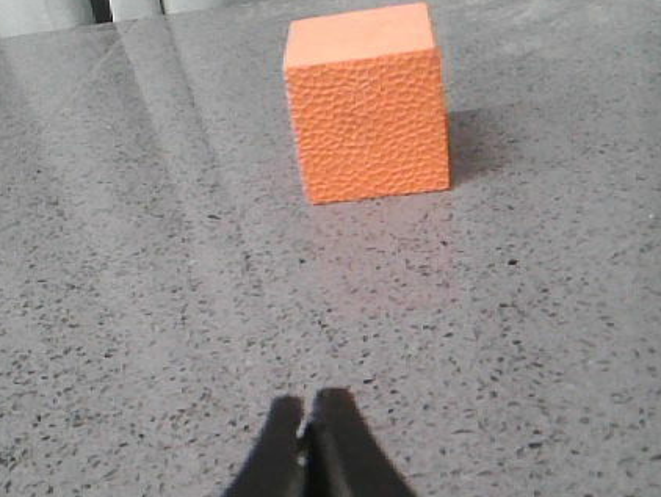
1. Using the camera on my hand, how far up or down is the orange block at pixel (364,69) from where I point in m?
0.03 metres up
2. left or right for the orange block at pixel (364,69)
Right
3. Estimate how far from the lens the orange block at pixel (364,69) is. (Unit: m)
Approx. 0.29 metres
